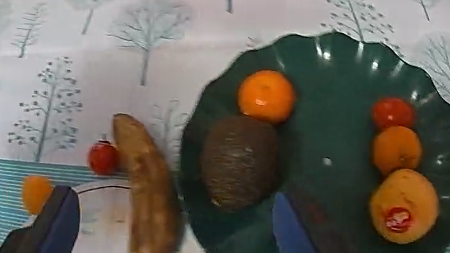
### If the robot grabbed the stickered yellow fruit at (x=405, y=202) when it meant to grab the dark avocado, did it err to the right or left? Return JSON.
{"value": "right"}

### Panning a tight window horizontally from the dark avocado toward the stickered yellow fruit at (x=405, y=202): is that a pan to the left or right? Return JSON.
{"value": "right"}

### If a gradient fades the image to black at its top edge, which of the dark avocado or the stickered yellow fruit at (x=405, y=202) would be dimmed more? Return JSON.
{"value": "the dark avocado"}

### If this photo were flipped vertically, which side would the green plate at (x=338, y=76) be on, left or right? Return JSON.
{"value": "right"}

